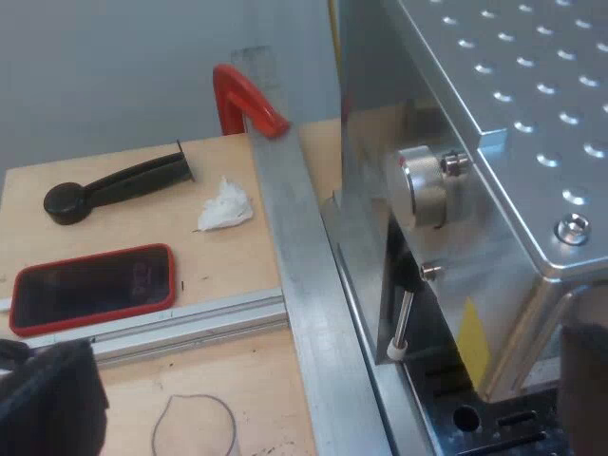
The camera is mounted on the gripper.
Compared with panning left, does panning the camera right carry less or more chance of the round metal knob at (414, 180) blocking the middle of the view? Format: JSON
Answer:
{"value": "more"}
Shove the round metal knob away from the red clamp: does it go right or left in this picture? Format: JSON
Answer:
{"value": "right"}
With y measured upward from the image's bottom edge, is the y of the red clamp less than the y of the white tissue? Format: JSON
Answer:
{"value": "no"}
